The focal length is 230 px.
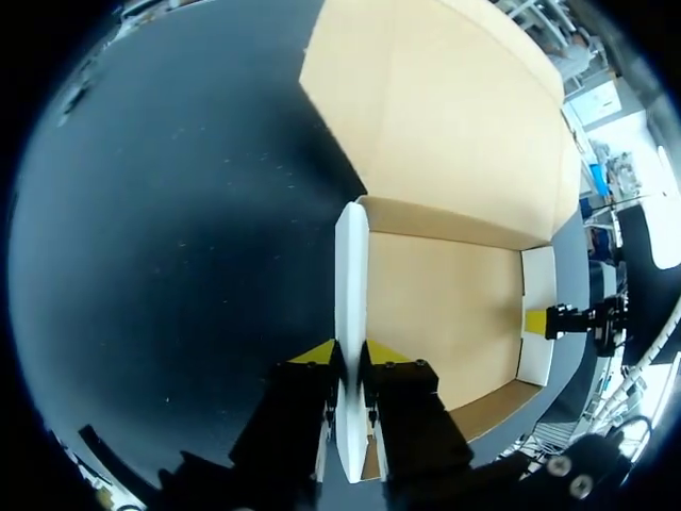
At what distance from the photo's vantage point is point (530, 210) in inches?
4.82

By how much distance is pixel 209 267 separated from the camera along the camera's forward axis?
10.3 cm

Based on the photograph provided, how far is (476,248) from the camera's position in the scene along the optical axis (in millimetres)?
160

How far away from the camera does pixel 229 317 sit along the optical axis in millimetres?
104

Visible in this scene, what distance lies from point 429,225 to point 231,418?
0.165 metres

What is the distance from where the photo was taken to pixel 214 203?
0.351ft

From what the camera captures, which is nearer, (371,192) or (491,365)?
(371,192)

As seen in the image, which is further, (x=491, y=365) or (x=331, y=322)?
(x=491, y=365)

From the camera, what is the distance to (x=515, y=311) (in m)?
0.173

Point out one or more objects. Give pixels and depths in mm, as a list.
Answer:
- upright white-edged wall (351,267): 93 mm

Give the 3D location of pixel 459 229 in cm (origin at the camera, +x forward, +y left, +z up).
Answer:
(12.9, -6.9, 2.1)

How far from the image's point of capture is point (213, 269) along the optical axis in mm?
104

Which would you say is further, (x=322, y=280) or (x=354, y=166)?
(x=322, y=280)

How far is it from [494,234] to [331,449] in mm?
187

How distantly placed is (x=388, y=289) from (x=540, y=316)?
0.530 ft

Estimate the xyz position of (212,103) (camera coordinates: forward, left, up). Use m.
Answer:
(0.108, 0.101, 0.116)

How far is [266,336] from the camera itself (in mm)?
109

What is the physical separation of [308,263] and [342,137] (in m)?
0.068
